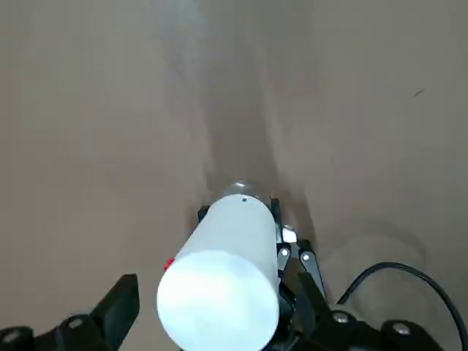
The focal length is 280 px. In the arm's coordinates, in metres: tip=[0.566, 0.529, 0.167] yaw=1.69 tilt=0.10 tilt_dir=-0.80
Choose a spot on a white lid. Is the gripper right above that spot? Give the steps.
White lid: at (216, 303)
Going straight down, the gripper lands at: (219, 275)
Gap right in the picture ≈ 0.004 m
Gap up in the picture ≈ 0.005 m (measured in the arm's xy plane; from this camera angle, the point appears below the landing spot)
Picture right, in the arm's axes = (cos(yaw), sin(yaw)) = (cos(1.69), sin(1.69)) = (-0.119, 0.993)
Picture up, in the arm's axes = (-sin(yaw), cos(yaw)) = (-0.993, -0.119)
Move = gap right × picture right + gap up × picture up = 0.004 × (-0.119, 0.993) + 0.005 × (-0.993, -0.119) = (-0.005, 0.003) m
New position = tip + move = (0.566, 0.529) + (-0.005, 0.003) = (0.561, 0.532) m
Distance to move = √((-0.005)² + 0.003²) = 0.006 m
Lined up (within 0.02 m)? 0.006 < 0.02, so yes
